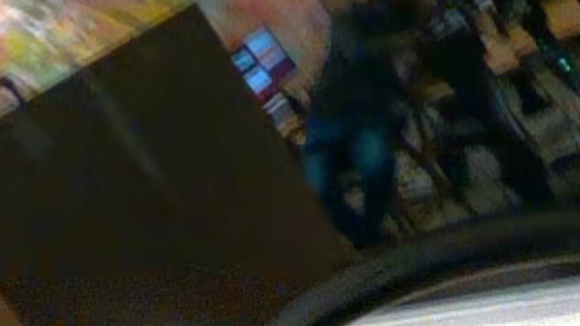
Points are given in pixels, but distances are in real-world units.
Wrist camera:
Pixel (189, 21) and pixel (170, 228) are 10in apart.
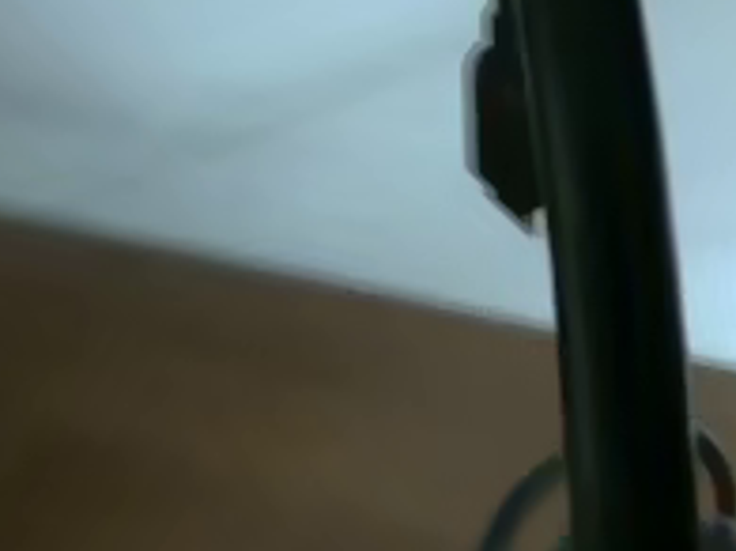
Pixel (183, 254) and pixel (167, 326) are 3in apart.
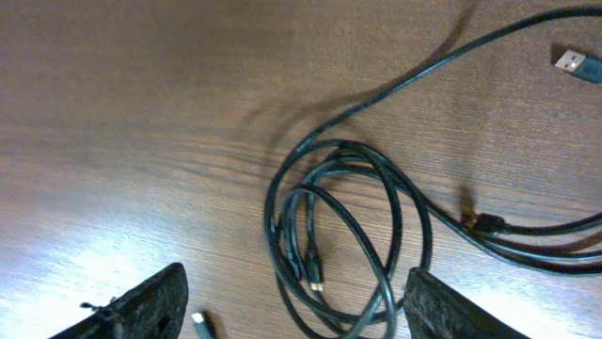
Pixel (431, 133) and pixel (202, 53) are 8in apart.
